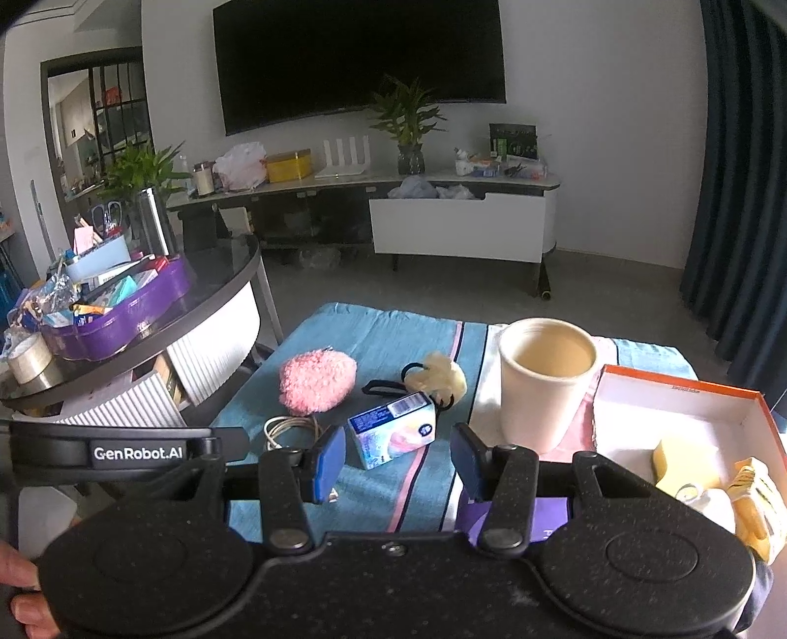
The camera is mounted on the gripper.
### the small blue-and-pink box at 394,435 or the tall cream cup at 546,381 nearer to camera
tall cream cup

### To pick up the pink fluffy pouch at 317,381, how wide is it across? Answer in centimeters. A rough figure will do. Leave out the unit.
8

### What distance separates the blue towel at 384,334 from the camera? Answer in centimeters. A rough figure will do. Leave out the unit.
49

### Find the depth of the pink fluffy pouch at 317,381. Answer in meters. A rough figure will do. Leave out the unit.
0.35

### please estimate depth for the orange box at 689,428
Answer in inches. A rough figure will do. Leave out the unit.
11

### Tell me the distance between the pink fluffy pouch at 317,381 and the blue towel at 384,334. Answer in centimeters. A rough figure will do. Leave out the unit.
16

